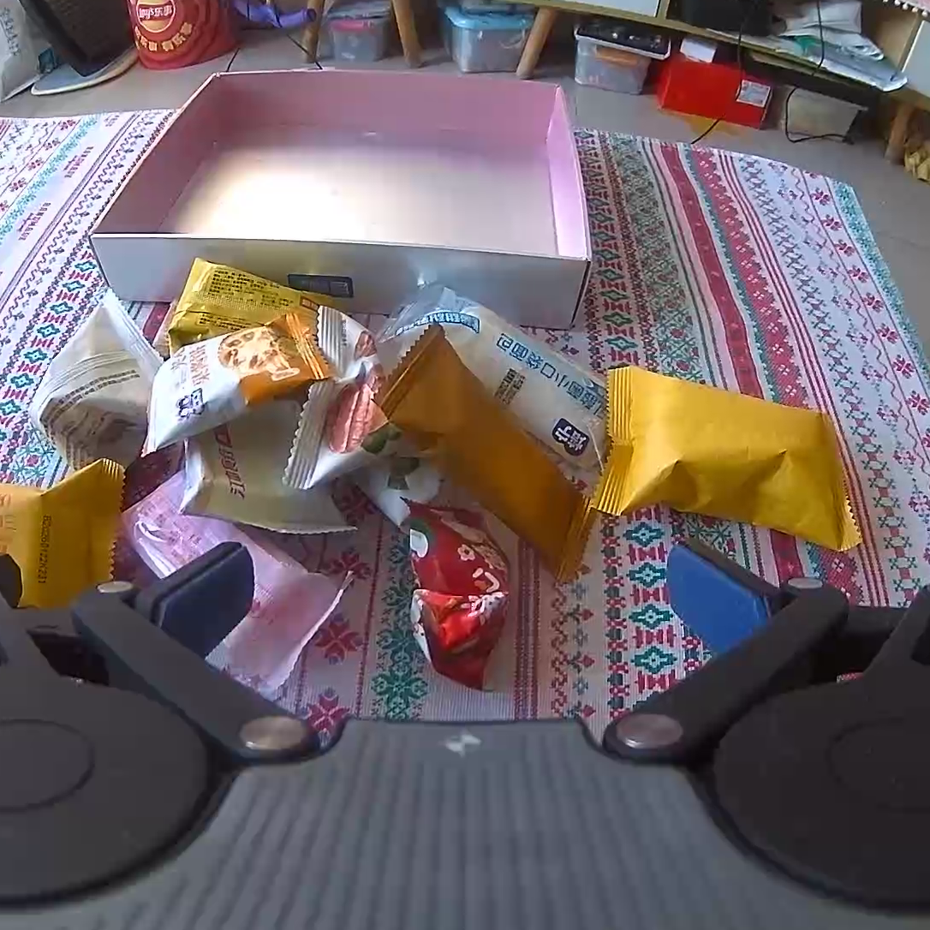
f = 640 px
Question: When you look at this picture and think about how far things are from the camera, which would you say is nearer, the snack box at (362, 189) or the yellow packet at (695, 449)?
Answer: The yellow packet.

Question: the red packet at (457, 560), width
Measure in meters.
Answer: 0.031 m.

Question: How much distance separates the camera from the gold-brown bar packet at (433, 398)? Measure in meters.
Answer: 0.218 m.

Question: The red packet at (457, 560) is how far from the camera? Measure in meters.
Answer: 0.207 m.

